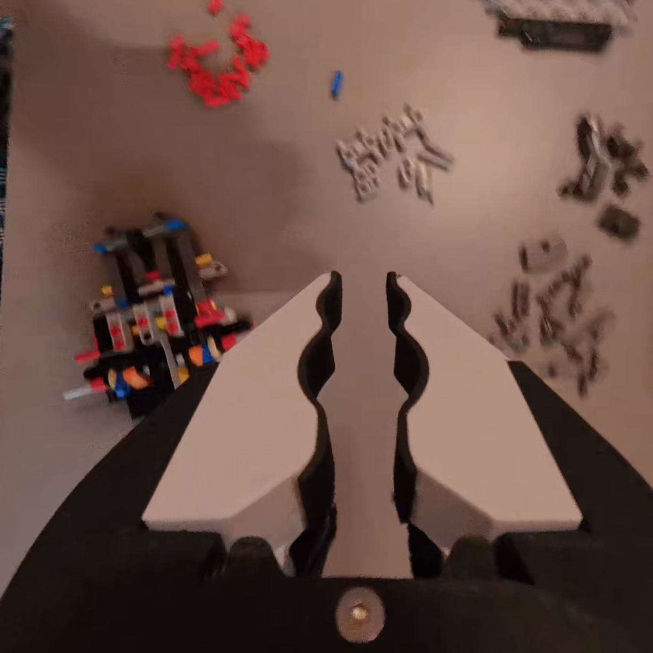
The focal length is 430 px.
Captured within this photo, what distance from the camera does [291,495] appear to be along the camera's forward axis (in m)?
0.069

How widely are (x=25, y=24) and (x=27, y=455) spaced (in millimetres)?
285

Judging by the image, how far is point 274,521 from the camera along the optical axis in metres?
0.069

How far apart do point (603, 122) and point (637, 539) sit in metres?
0.291

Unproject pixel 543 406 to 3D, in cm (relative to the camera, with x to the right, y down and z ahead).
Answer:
(4.3, 1.6, 8.0)

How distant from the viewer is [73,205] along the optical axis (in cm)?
29.5

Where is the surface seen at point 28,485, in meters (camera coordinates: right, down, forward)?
(-0.180, 0.099, 0.285)

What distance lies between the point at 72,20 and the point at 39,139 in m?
0.085

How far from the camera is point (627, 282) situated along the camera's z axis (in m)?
0.249

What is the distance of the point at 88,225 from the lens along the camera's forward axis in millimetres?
293

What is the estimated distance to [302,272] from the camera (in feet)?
0.901

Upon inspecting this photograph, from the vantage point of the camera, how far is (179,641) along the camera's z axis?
0.049 metres

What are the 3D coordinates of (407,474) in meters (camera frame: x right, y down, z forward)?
(0.014, 0.025, 0.072)

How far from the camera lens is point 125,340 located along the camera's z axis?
24.9 cm

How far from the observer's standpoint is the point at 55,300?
0.292m
